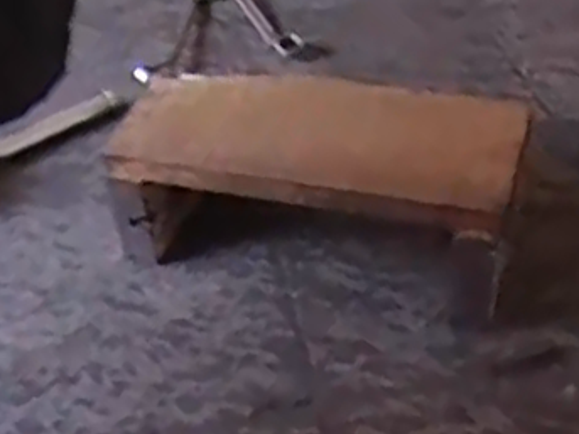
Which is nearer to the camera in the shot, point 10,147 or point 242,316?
point 242,316

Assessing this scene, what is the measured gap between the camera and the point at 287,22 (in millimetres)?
1167

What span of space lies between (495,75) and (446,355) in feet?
1.33

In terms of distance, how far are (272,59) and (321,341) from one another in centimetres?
41.4

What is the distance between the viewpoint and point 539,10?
112.3 cm

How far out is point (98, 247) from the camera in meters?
0.89

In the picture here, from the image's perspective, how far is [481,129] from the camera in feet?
2.70

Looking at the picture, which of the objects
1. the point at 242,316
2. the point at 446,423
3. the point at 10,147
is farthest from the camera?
the point at 10,147

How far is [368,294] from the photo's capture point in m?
0.83

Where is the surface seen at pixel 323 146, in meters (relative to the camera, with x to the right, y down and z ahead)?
(0.026, -0.055, 0.813)

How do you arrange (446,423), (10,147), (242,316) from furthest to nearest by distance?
(10,147) > (242,316) > (446,423)

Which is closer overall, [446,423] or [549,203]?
[446,423]

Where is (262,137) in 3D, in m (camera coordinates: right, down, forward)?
(-0.021, -0.062, 0.828)

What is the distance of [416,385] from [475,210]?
13.2 centimetres

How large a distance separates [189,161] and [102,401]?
0.19m

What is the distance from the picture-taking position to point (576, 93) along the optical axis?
1.03 meters

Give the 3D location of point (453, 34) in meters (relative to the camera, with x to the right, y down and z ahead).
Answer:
(0.176, -0.197, 1.129)

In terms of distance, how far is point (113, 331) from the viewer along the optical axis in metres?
0.81

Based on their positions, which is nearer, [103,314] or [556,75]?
[103,314]

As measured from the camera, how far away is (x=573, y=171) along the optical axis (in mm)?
940

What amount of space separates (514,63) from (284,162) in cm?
39.1

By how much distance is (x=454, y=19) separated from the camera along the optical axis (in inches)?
45.27

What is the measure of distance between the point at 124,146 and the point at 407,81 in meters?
0.36
